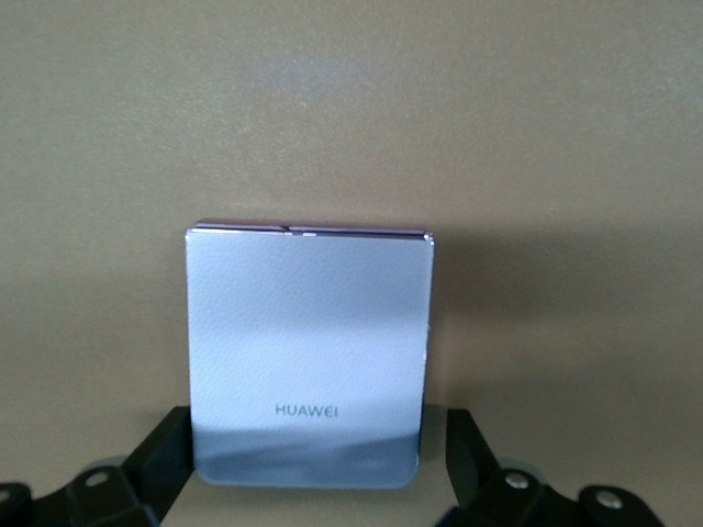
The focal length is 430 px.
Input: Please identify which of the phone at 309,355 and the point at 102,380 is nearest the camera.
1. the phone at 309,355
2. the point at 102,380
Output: 1
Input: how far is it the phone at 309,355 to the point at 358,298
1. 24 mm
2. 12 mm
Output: 1
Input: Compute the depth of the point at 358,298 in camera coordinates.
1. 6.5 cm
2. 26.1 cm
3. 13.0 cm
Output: 3
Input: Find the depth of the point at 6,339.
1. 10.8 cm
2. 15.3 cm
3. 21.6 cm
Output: 2
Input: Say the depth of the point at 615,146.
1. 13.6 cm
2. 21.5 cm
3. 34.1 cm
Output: 1
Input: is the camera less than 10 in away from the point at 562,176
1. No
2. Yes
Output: 2
